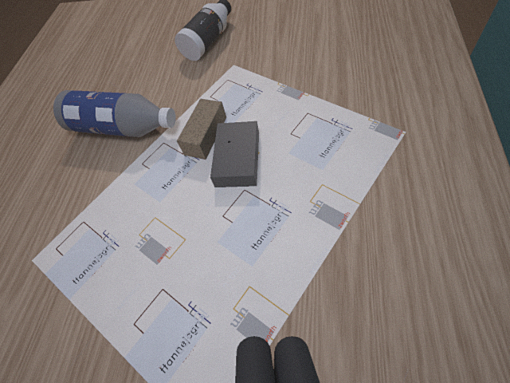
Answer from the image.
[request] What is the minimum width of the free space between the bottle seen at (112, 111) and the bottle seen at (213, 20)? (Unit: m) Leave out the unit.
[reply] 0.144
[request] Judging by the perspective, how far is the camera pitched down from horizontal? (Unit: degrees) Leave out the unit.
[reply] 58
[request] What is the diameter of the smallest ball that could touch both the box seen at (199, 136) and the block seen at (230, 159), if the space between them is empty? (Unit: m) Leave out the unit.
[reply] 0.004
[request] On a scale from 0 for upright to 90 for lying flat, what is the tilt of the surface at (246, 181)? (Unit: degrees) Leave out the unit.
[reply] 0
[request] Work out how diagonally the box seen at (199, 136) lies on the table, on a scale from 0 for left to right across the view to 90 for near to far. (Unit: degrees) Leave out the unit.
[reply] 71
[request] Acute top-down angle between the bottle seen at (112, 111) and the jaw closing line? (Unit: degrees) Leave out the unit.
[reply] 12
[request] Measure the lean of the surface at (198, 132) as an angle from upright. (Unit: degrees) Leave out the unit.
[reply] 90
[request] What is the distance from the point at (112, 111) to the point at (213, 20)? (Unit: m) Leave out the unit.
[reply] 0.265
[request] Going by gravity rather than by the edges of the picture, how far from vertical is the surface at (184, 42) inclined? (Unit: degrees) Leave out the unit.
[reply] 0
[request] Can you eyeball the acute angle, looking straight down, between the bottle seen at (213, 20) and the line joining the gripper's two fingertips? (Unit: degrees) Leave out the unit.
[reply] 61
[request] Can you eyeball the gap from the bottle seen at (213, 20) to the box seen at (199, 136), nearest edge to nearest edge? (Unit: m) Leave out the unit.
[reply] 0.134
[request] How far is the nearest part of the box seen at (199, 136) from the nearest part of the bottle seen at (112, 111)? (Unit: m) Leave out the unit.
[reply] 0.028
